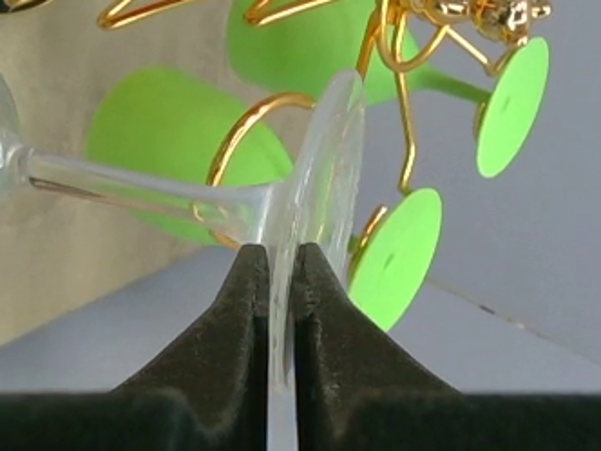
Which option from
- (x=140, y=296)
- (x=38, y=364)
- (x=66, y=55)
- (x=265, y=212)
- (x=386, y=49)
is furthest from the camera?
(x=140, y=296)

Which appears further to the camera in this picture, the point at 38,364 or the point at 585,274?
the point at 585,274

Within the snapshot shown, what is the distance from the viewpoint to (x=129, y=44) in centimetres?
54.1

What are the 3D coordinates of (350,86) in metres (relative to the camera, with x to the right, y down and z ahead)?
(0.011, -0.032, 0.160)

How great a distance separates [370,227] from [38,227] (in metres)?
0.349

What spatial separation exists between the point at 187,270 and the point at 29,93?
0.296 m

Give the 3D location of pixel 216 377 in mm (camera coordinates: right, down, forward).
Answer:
(-9, 16, 79)

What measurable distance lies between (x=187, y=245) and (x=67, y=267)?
15.2 centimetres

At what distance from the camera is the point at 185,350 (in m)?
0.088

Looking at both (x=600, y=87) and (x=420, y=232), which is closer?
(x=420, y=232)

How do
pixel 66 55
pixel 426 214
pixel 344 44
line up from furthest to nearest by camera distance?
1. pixel 66 55
2. pixel 344 44
3. pixel 426 214

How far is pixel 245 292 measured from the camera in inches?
4.28

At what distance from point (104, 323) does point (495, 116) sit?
0.432 meters

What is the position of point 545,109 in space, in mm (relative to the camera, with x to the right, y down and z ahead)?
(235, -111, 677)

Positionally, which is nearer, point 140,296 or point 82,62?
point 82,62

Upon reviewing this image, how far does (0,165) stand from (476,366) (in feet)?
2.010

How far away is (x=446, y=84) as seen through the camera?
14.82 inches

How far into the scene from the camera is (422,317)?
0.762m

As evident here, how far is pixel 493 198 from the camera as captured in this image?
2.440 ft

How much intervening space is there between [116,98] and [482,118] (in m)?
0.180

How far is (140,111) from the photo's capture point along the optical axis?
1.133 ft

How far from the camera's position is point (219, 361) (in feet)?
0.276

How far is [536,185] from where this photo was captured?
28.01 inches
